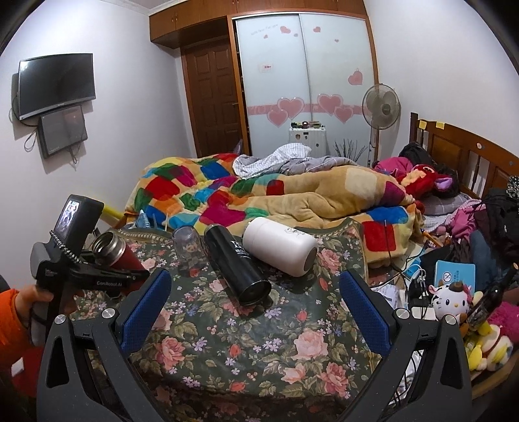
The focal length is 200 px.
- distance between the black flask at <236, 263> and the red steel cup at <117, 252>: 0.203m.
- est. length of the white flask at <279, 245>: 0.148m.
- the white flask at <279, 245>_width: 0.080m.
- Euclidean distance the white flask at <279, 245> to the patchwork blanket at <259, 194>: 0.551m.
